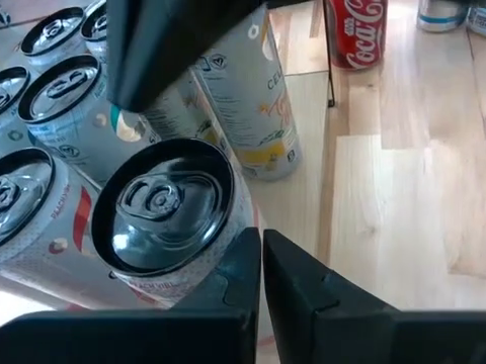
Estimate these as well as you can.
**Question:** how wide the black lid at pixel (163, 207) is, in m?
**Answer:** 0.05 meters

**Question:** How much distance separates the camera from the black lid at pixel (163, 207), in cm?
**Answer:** 11 centimeters

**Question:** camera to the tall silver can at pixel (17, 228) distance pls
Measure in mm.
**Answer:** 128 millimeters

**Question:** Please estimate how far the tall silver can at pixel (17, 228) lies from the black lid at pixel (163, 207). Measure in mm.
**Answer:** 63 millimeters

